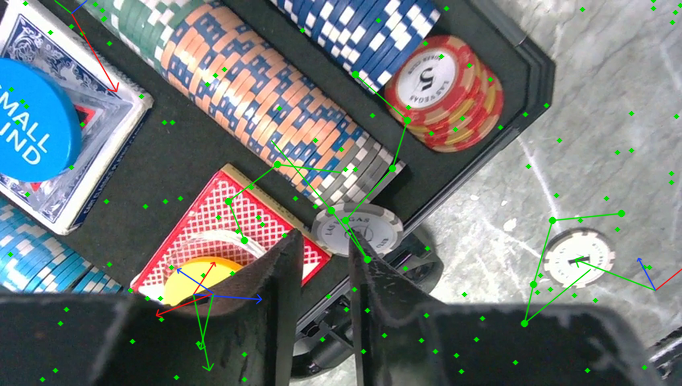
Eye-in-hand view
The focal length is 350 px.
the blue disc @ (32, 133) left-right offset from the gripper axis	Left 5 inches.
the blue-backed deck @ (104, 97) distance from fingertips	4 inches.
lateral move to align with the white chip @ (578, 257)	Right 6 inches.
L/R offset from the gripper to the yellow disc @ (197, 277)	Left 2 inches.
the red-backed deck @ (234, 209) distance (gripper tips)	2 inches.
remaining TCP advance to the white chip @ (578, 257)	1 inch.
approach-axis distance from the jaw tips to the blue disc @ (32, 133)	1 inch.
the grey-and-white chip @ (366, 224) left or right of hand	Right.
